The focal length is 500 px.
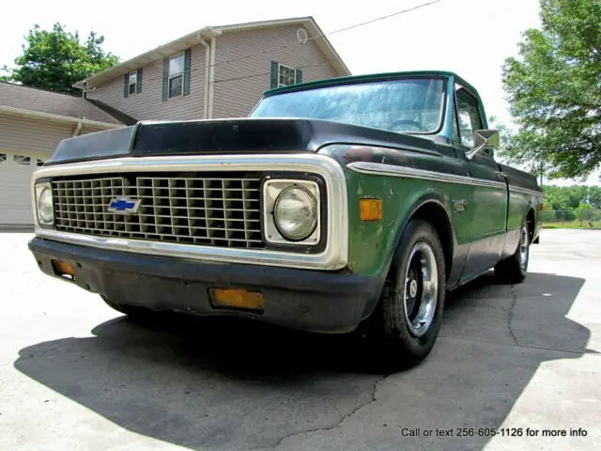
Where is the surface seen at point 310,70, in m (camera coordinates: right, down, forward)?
(0.35, -5.45, 17.56)

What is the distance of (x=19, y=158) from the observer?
14.1 metres

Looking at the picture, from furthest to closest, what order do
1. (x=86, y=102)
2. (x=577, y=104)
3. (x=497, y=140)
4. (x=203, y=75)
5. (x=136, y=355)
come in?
(x=577, y=104) → (x=86, y=102) → (x=203, y=75) → (x=497, y=140) → (x=136, y=355)

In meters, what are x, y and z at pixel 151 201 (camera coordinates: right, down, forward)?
(-0.74, -0.12, 2.48)

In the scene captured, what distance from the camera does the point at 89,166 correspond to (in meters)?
2.69

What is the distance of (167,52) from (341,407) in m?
15.4

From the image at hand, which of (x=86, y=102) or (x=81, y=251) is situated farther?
(x=86, y=102)

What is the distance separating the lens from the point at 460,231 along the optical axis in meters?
3.22

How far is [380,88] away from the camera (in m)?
3.62

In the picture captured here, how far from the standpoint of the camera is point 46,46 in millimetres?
31609

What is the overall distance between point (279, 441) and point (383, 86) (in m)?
2.61

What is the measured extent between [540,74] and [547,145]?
3.41 meters

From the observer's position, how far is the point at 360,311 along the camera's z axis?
2104 mm

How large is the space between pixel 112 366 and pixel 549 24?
89.5 feet

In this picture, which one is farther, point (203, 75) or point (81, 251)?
point (203, 75)

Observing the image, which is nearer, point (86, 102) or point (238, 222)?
point (238, 222)

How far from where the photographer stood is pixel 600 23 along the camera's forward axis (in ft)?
69.2

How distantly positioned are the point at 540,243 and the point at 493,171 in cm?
925

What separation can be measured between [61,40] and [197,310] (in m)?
35.4

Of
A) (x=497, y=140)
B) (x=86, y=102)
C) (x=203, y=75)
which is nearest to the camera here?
(x=497, y=140)

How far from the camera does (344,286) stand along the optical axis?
201cm

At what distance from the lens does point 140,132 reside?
2.53 m

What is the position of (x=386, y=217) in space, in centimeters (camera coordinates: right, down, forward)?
(39, -4, 227)
